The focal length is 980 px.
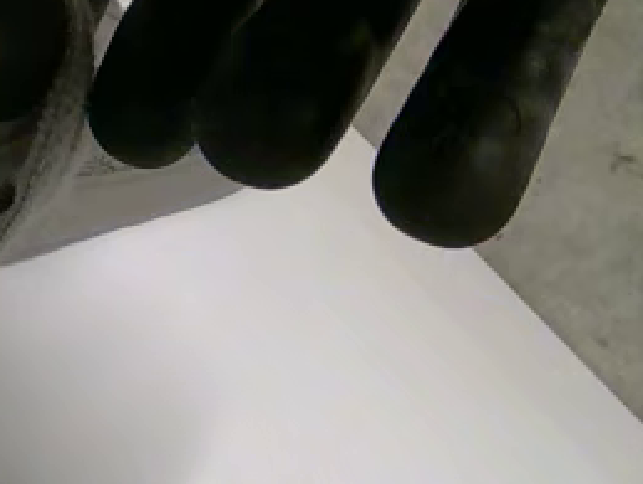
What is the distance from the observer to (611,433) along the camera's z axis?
62.5 centimetres

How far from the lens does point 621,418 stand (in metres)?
0.654

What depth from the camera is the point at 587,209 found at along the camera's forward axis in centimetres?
66.7

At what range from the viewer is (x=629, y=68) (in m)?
0.643

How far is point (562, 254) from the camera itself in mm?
678

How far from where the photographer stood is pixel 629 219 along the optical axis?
664 mm

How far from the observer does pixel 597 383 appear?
664 mm
